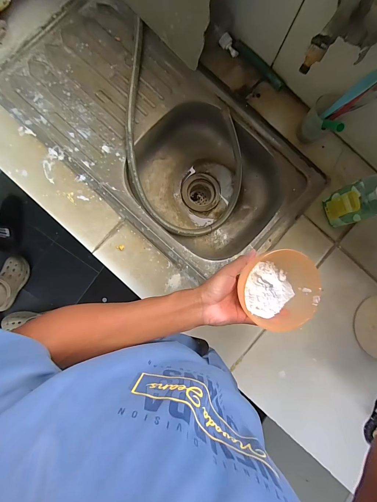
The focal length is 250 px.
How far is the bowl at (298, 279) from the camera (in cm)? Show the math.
Opposite edges: (236, 290), (321, 290)
Physical size ~ 13.3 cm
Apparent size = 321 - 236 = 85 px
Depth = focal length * physical size / apparent size = 250 * 13.3 / 85 = 39.1 cm
